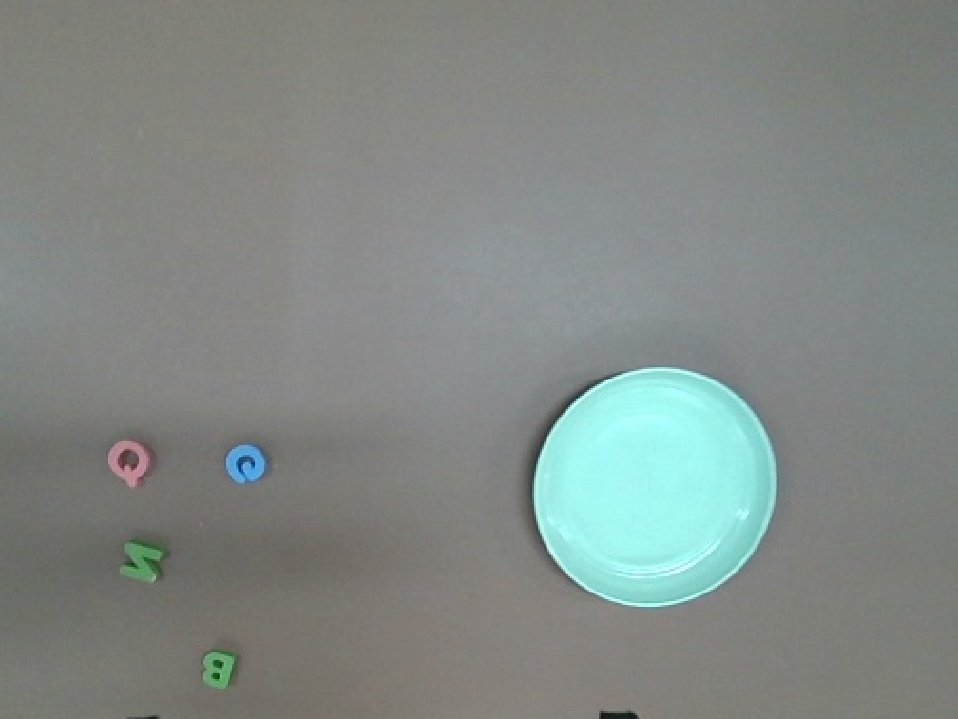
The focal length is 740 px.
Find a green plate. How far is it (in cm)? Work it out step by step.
Position in the image: (654, 489)
Edge pixels: (533, 487), (776, 487)
Span in pixels = 776 - 533 = 243 px
Actual span: about 20.1 cm
Depth = focal length * actual span / span in pixels = 740 * 20.1 / 243 = 61.2 cm
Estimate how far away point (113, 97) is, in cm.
57.0
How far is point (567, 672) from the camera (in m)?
0.643
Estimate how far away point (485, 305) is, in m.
0.596
